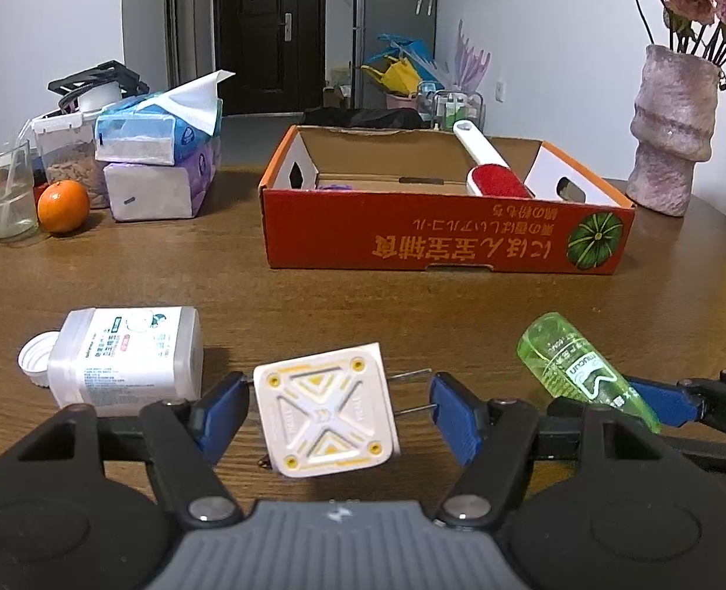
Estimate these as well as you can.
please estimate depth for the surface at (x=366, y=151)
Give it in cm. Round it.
52 cm
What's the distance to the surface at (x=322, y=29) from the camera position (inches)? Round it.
154 in
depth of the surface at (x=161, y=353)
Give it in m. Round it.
0.20 m
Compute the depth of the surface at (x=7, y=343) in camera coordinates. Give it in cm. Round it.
25 cm
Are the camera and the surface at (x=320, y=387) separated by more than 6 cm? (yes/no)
Yes
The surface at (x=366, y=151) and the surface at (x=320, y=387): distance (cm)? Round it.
44 cm
